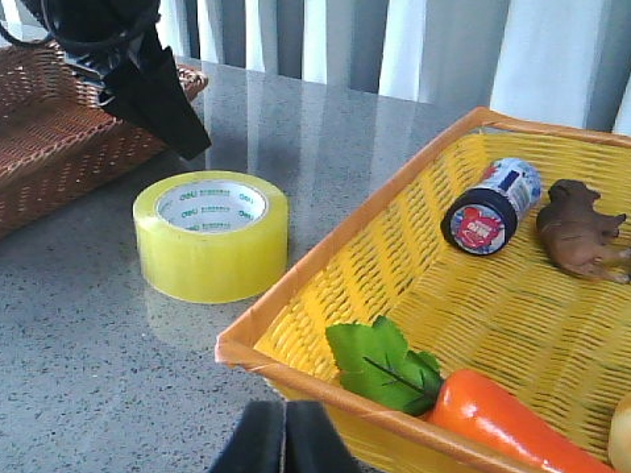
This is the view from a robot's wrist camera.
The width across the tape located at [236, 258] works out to 0.11 metres.
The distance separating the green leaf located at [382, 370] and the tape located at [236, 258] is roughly 0.16 metres.
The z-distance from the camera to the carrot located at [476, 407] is 0.30 metres.
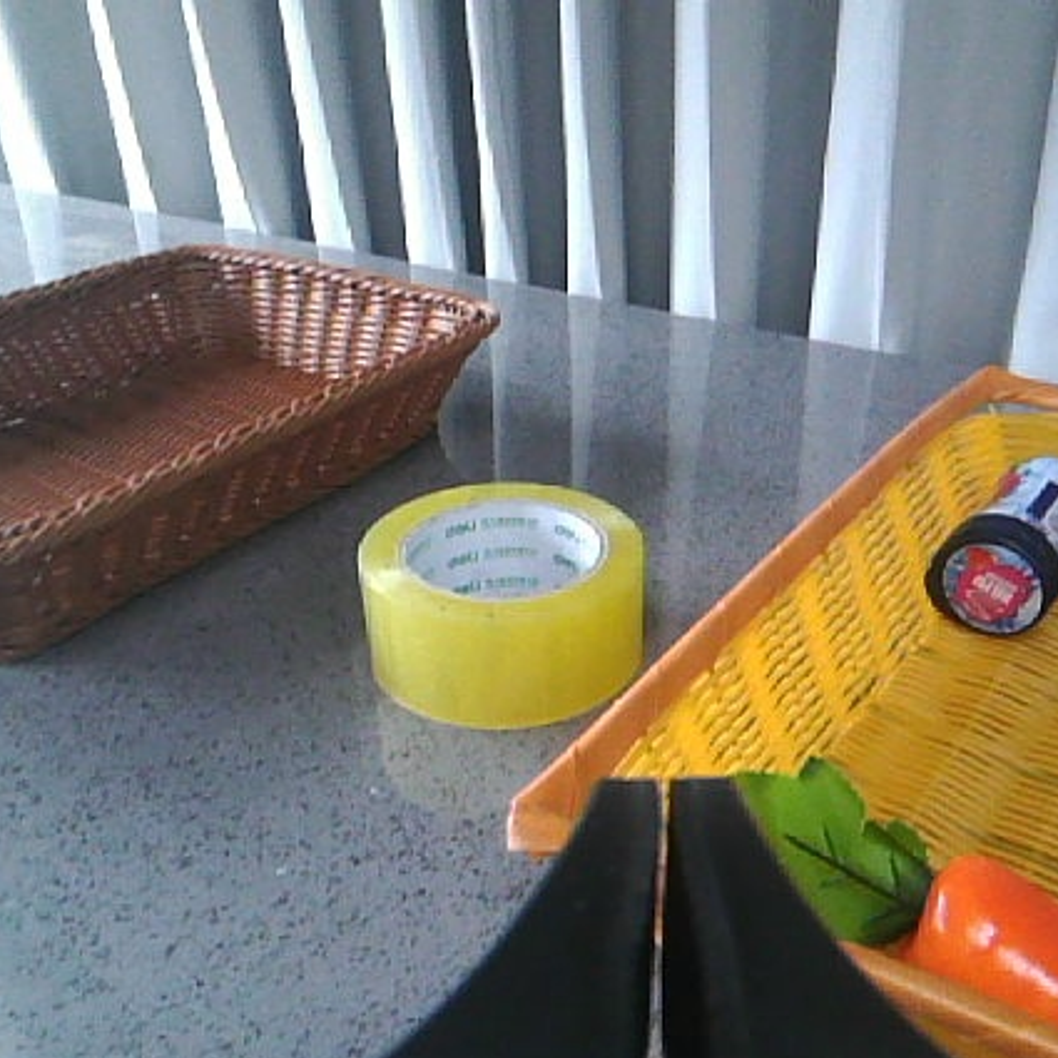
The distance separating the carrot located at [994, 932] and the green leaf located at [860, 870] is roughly 0.04 metres.
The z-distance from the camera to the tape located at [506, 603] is 0.44 metres.
